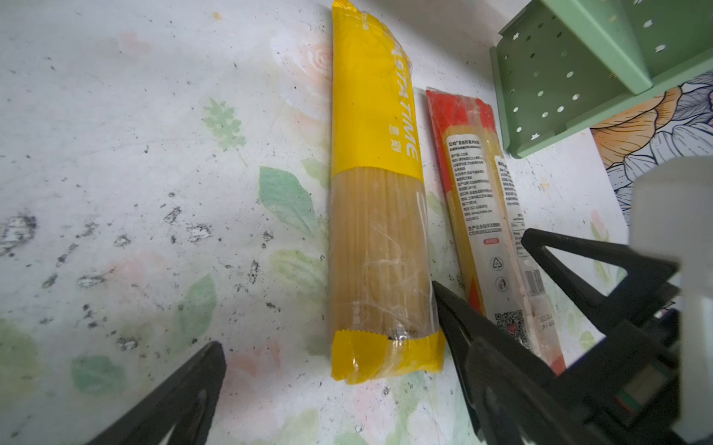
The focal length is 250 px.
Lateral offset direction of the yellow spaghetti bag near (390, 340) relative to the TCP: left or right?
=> Right.
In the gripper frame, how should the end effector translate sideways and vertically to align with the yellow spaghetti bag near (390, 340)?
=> Right: 2.4 cm, down: 3.1 cm.
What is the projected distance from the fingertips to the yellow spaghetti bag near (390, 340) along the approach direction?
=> ~3.2 cm.
